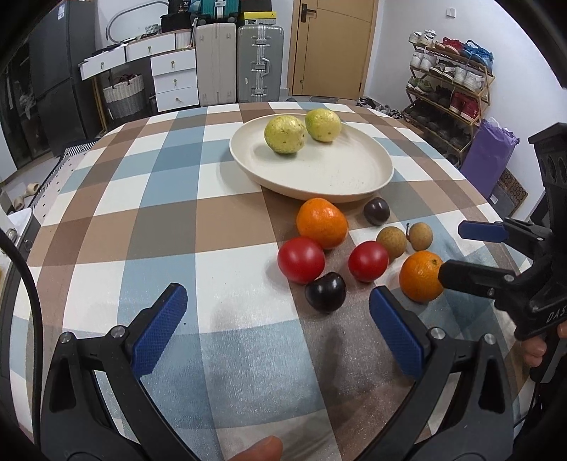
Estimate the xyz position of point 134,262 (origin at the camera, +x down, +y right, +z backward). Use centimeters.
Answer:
(3.7, -13.1, -16.7)

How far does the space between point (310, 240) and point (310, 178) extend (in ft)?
0.395

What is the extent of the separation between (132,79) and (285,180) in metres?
1.884

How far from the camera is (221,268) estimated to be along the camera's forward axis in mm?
174

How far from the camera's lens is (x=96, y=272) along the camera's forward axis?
0.495 ft

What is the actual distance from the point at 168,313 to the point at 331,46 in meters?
2.669

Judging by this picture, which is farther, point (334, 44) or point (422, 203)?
point (334, 44)

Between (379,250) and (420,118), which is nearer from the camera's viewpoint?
(379,250)

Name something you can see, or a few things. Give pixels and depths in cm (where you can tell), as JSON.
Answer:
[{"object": "shoe rack", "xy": [449, 92]}, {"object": "cream plate", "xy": [354, 177], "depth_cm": 27.1}]

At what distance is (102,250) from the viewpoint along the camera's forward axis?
169 millimetres

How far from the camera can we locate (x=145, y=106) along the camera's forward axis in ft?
4.907

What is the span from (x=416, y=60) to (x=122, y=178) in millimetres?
2048

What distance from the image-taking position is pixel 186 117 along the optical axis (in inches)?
16.09

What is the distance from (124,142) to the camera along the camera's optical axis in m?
0.334

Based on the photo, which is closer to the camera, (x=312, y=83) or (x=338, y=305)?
(x=338, y=305)

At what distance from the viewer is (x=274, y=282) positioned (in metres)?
0.169

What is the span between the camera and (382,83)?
195.2 cm

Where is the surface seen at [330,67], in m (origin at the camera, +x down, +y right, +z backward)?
(-1.750, 0.596, -1.966)
